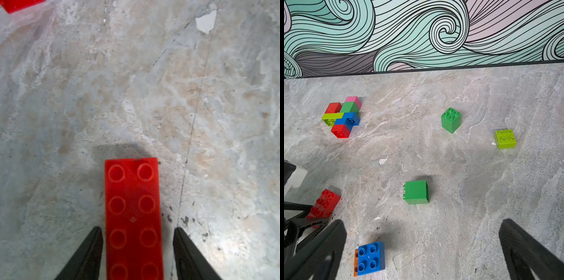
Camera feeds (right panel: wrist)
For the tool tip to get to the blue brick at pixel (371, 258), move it 6.8 cm left, 15.3 cm down and 6.5 cm forward.
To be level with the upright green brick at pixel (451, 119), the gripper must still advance 26.6 cm.
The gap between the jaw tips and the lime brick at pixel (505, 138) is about 29.1 cm.
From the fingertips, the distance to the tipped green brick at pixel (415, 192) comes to 19.2 cm.
